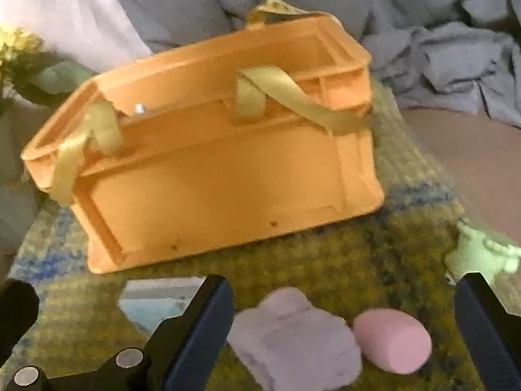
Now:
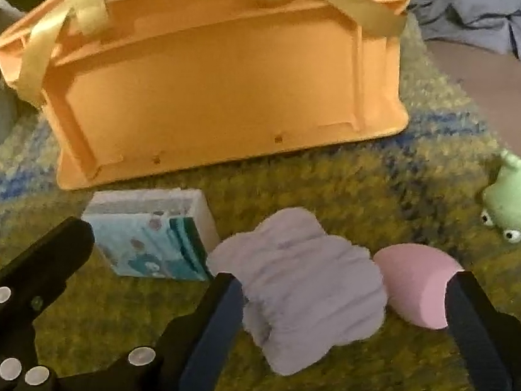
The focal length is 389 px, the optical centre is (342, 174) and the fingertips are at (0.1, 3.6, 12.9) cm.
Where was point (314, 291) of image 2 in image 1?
[306, 351]
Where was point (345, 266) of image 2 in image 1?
[328, 331]
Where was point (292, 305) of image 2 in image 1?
[290, 362]
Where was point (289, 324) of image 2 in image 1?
[289, 376]
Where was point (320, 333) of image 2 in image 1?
[313, 382]
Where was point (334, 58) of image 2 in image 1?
[312, 156]
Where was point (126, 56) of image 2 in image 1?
[140, 166]
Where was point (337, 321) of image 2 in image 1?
[325, 373]
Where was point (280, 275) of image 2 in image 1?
[279, 340]
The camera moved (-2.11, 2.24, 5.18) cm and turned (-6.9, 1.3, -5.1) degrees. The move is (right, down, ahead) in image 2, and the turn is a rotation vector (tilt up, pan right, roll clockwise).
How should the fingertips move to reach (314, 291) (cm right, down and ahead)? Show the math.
Match in image 1: (306, 351)
Lens distortion: too large to triangulate
Estimated depth ~ 14.5 cm
Right of the camera = (x - centre x) * depth / focal length = (314 - 342) * 14.5 / 389 = -1.0 cm
Down from the camera = (y - centre y) * depth / focal length = (291 - 174) * 14.5 / 389 = 4.4 cm
Offset = (right, down, depth) - fingertips = (-1.0, 4.4, 14.5) - (0.1, 3.6, 12.9) = (-1.1, 0.8, 1.6) cm
If I closed now, would that point be between the fingertips? maybe
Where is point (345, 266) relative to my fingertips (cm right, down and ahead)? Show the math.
Match in image 1: (328, 331)
Lens distortion: too large to triangulate
Estimated depth ~ 15.5 cm
Right of the camera = (x - centre x) * depth / focal length = (345 - 342) * 15.5 / 389 = 0.1 cm
Down from the camera = (y - centre y) * depth / focal length = (266 - 174) * 15.5 / 389 = 3.7 cm
Offset = (right, down, depth) - fingertips = (0.1, 3.7, 15.5) - (0.1, 3.6, 12.9) = (0.0, 0.1, 2.6) cm
If I closed now, would that point be between the fingertips? no
